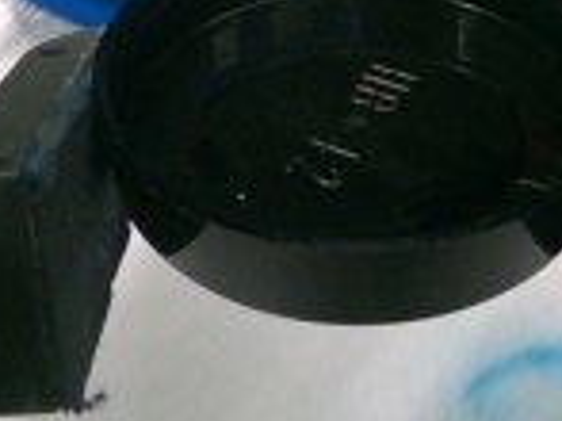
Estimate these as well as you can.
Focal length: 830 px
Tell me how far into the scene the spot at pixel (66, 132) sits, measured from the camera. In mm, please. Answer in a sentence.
The spot at pixel (66, 132) sits 74 mm from the camera.
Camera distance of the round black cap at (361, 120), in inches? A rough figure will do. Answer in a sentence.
The depth of the round black cap at (361, 120) is 4 in.
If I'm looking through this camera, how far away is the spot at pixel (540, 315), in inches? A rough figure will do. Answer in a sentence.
The z-distance from the camera to the spot at pixel (540, 315) is 6 in.
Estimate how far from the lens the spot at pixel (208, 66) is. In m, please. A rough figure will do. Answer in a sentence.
From the viewpoint of this photo, the spot at pixel (208, 66) is 0.09 m away.
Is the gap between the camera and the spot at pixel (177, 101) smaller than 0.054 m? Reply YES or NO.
NO
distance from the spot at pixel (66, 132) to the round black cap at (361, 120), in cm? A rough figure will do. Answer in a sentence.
The estimated distance from the round black cap at (361, 120) to the spot at pixel (66, 132) is 3 cm.
